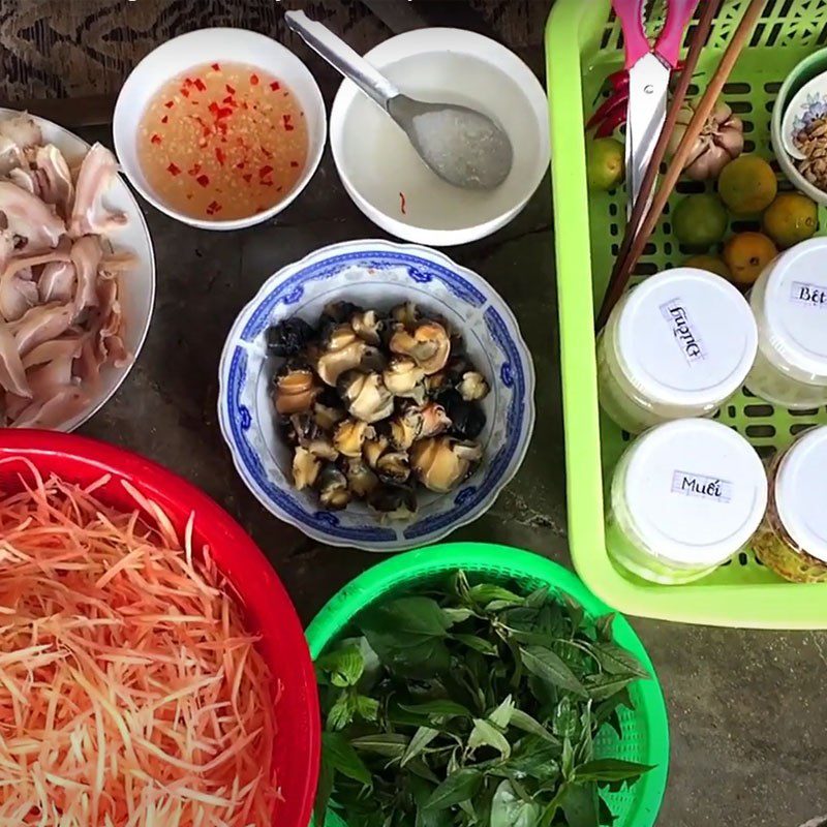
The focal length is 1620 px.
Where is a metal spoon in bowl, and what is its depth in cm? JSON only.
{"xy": [419, 119], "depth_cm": 90.2}
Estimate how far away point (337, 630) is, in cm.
83.3
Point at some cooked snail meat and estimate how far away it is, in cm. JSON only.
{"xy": [442, 462], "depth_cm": 86.2}
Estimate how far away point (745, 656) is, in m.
0.922
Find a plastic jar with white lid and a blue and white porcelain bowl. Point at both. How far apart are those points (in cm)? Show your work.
Plastic jar with white lid: at (674, 349), depth ≈ 77.9 cm
Blue and white porcelain bowl: at (376, 291), depth ≈ 89.7 cm
Difference across the image ≈ 15.1 cm
Depth difference = 89.7 - 77.9 = 11.8 cm
Total distance = sqrt(difference across the image^2 + depth difference^2) = sqrt(15.1^2 + 11.8^2) = 19.2 cm
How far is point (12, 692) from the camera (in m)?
0.728
